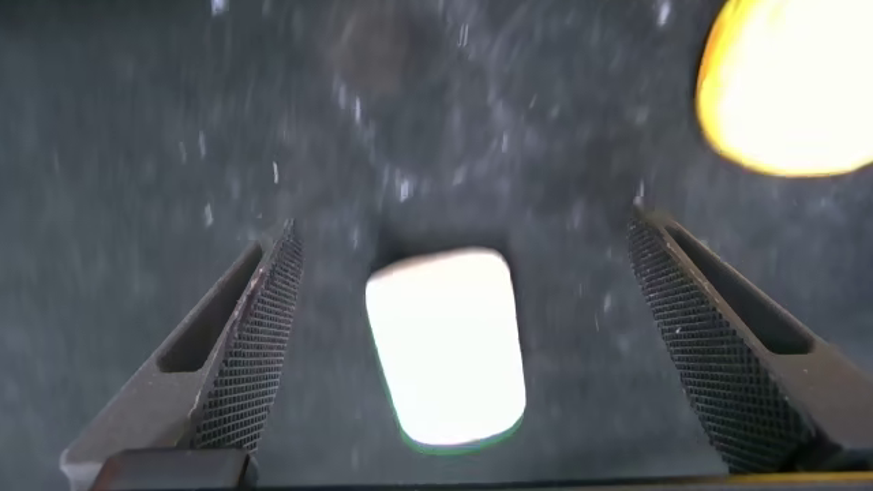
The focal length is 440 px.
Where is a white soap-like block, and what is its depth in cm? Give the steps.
Pixel: (441, 299)
Endpoints: (380, 361), (517, 336)
Span in the image = sqrt((517 - 380)^2 + (361 - 336)^2) = 139 px
Physical span: about 6.2 cm
Depth = focal length * physical span / span in the image = 440 * 6.2 / 139 = 19.6 cm
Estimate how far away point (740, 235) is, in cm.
20.3
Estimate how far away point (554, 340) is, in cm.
21.5
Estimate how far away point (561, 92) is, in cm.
16.9
